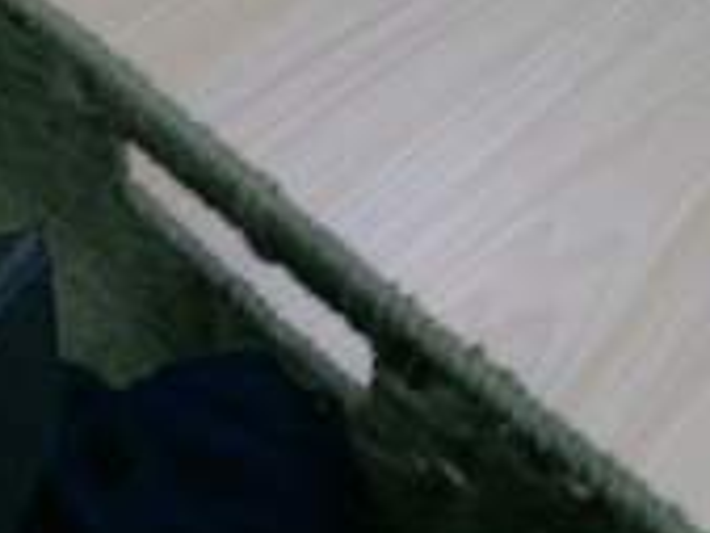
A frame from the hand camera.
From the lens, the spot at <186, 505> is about 7 inches away.
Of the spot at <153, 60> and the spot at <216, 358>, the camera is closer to the spot at <216, 358>.
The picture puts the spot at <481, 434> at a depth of 6 inches.
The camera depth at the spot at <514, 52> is 14 inches.
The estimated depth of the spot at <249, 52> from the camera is 14 inches.
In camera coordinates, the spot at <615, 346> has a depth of 11 inches.
